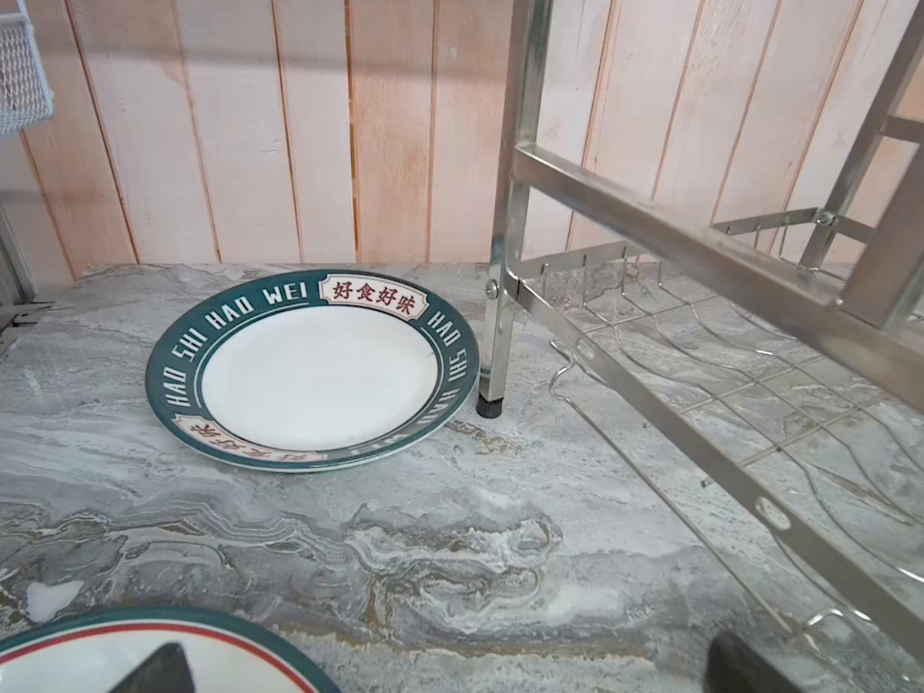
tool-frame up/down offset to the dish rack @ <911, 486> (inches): down: 4.0
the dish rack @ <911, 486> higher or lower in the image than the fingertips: higher
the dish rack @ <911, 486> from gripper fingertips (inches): 13.0
